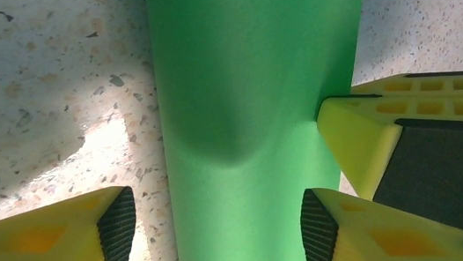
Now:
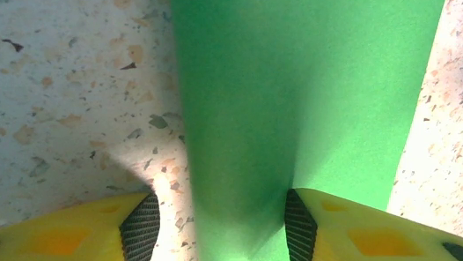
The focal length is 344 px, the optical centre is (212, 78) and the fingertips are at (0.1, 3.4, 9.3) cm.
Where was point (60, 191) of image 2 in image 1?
[41, 141]
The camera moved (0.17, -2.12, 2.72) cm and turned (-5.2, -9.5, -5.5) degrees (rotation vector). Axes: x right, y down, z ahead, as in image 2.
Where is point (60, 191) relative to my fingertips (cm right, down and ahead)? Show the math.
Match in image 1: (41, 141)
Lens distortion: small
Without the rotation = (41, 141) rotated by (5.2, 9.5, 5.5) degrees = (105, 93)
Shift in y = 93 - 191 = -98 px
Pixels from centre = 93 - 78 = 15 px
Depth = (focal length * move down - pixels from centre * move ahead) / shift = (344 * (-2.12) - 15 * 2.72) / (-98) = (-729.28 - 40.8) / (-98) = -770.08 / (-98) = 7.9 cm
Right of the camera = (x - centre x) * depth / focal length = (60 - 212) * 7.9 / 344 = -3.5 cm
Down from the camera = (y - centre y) * depth / focal length = (191 - 78) * 7.9 / 344 = 2.6 cm
From the fingertips = (right, down, depth) - fingertips = (-3.5, 2.6, 7.9) - (0.1, 3.4, 9.3) = (-3.6, -0.8, -1.4) cm
Is that point where the fingertips would close? maybe
